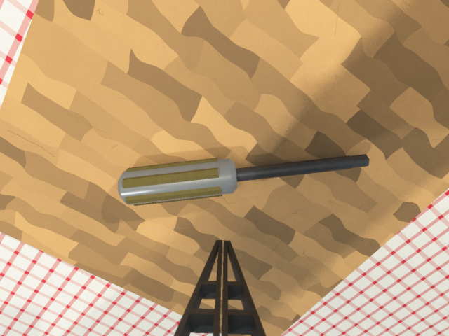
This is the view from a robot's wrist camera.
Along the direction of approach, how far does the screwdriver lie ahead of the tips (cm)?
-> 2.4 cm.
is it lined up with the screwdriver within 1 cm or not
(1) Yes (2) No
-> 2
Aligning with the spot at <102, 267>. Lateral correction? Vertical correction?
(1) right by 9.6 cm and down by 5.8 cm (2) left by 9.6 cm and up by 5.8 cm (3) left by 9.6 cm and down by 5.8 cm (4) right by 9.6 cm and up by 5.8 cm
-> 3
